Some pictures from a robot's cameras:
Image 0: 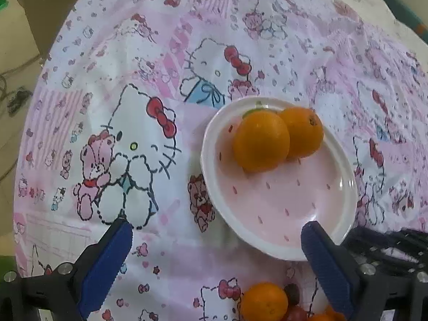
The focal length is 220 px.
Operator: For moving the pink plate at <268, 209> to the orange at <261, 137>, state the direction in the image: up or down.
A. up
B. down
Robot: A.
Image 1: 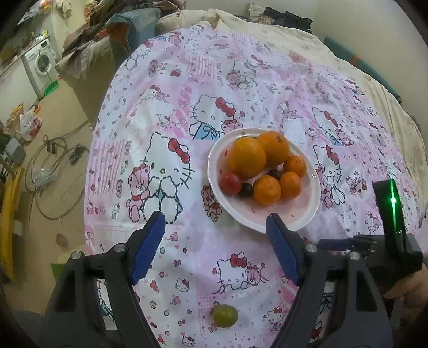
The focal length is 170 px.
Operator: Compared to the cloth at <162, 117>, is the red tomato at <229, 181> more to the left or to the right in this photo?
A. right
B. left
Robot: A.
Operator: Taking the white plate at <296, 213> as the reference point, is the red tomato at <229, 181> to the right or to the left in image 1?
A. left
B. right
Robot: A.
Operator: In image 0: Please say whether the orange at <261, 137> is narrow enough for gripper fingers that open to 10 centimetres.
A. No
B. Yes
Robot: B.
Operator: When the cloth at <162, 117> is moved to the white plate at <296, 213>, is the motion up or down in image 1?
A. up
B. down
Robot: B.
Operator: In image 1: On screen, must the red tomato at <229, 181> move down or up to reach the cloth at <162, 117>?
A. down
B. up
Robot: B.
